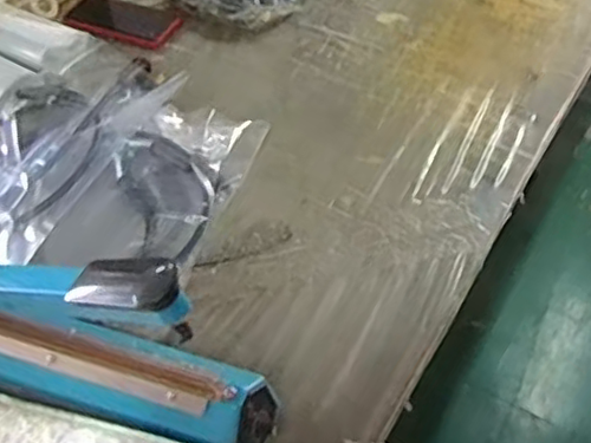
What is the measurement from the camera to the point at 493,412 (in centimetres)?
146.2

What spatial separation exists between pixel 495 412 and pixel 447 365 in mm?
153

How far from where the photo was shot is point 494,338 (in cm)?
152.6

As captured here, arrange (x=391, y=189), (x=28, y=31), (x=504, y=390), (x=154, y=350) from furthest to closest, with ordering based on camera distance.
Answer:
(x=504, y=390) > (x=28, y=31) > (x=391, y=189) > (x=154, y=350)

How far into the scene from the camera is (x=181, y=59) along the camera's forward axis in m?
1.05

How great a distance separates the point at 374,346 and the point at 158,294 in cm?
29.2

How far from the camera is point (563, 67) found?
39.18 inches

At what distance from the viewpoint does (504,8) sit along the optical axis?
3.590ft

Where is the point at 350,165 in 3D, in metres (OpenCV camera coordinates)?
(0.071, -0.070, 0.890)

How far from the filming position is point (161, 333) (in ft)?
2.48

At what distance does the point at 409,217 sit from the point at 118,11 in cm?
66.9

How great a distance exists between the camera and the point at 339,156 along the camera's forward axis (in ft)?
2.96

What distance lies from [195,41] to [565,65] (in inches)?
21.61

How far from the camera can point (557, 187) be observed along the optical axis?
1.88 m

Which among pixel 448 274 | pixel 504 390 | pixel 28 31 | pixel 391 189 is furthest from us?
pixel 504 390

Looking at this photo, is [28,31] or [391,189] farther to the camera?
[28,31]

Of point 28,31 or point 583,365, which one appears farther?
point 583,365

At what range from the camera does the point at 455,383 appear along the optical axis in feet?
5.03

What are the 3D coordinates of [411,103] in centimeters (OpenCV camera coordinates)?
(16.1, -16.2, 96.0)

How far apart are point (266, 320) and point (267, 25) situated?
0.50 metres

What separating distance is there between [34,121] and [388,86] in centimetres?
45.7

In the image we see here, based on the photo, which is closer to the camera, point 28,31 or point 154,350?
point 154,350

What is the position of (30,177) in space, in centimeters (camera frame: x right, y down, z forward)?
(-29.1, -5.0, 84.1)
